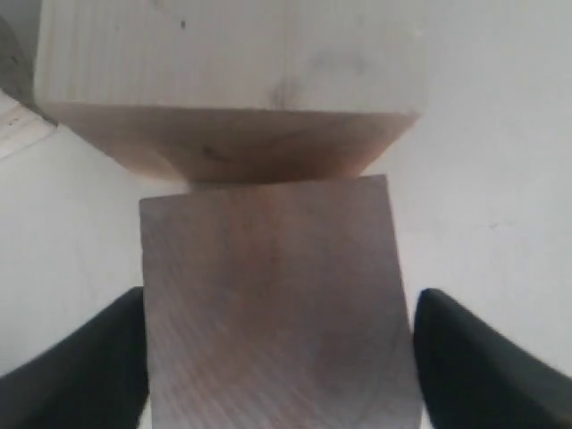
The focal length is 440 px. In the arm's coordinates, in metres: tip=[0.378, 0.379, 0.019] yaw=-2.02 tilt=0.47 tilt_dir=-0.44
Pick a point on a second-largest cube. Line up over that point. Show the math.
Second-largest cube: at (273, 305)
Going straight down, the gripper lands at: (282, 313)
Error right in the picture ≈ -0.003 m
Error up in the picture ≈ 0.005 m
Picture right, in the arm's axes = (cos(yaw), sin(yaw)) = (cos(-2.02), sin(-2.02)) = (-0.434, -0.901)
Picture up, in the arm's axes = (-sin(yaw), cos(yaw)) = (0.901, -0.434)
Move = error right * picture right + error up * picture up = -0.003 * (-0.434, -0.901) + 0.005 * (0.901, -0.434) = (0.006, 0.001) m
Target = tip + move = (0.378, 0.379) + (0.006, 0.001) = (0.384, 0.380) m
Length of the move = sqrt(0.006^2 + 0.001^2) = 0.006 m
Already lined up (within 0.02 m)? 0.006 < 0.02, so yes
